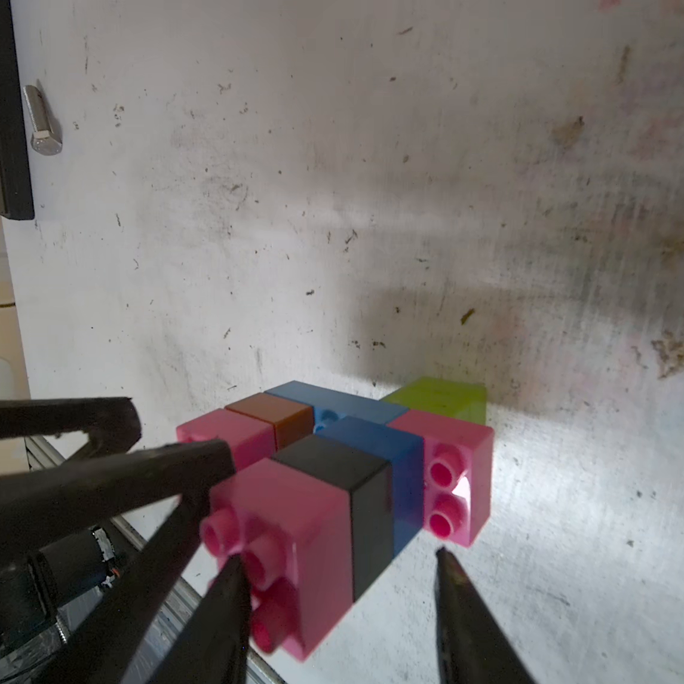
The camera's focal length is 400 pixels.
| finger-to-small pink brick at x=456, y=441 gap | 5.2 cm |
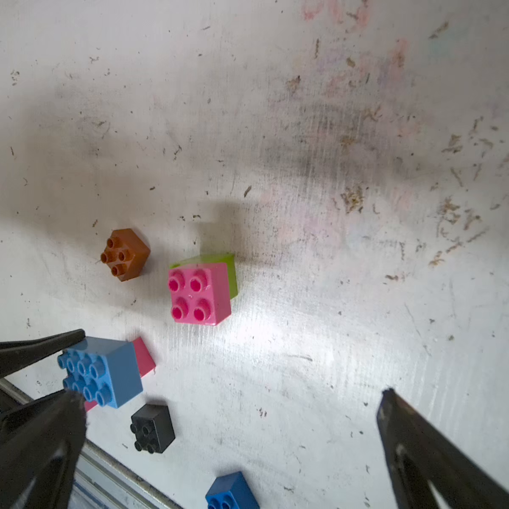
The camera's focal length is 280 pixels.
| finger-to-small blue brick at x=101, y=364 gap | 13.0 cm |
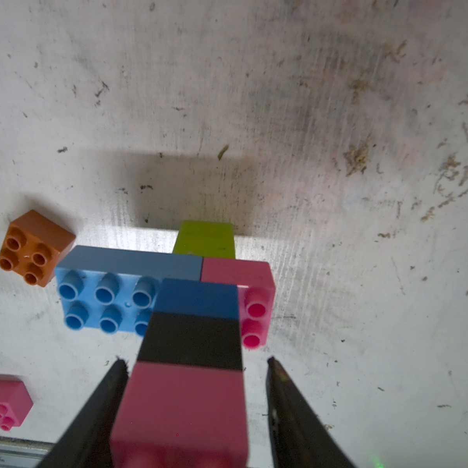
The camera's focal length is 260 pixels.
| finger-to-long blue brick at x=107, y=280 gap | 5.3 cm |
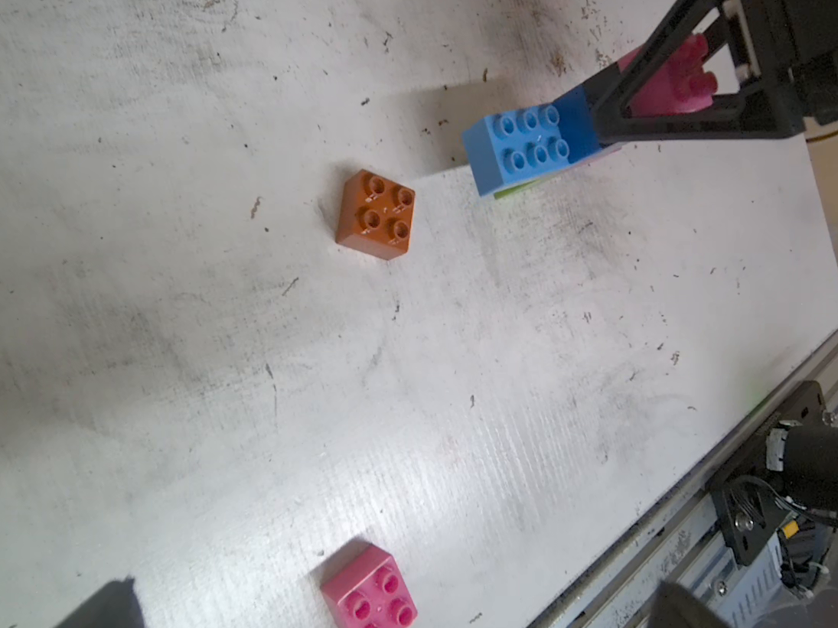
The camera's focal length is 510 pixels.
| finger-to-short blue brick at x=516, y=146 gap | 20.9 cm |
